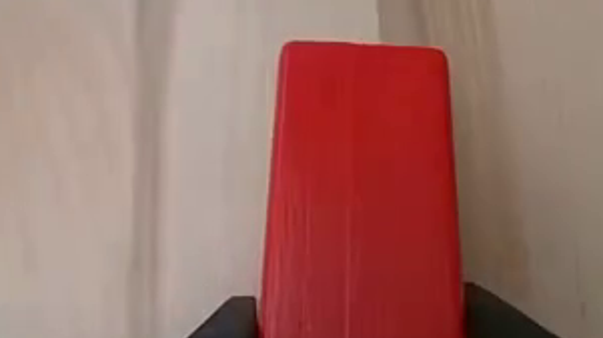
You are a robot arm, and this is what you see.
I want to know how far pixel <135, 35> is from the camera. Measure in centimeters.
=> 12.5 centimeters
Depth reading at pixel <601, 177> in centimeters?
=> 12.2 centimeters
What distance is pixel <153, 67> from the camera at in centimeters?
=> 12.4 centimeters
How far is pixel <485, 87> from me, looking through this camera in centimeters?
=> 12.5 centimeters
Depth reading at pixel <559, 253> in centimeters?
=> 11.8 centimeters
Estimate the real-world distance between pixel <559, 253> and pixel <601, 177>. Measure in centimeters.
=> 1.7 centimeters
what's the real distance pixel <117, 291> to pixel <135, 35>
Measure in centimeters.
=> 4.9 centimeters
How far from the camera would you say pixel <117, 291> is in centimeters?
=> 11.3 centimeters
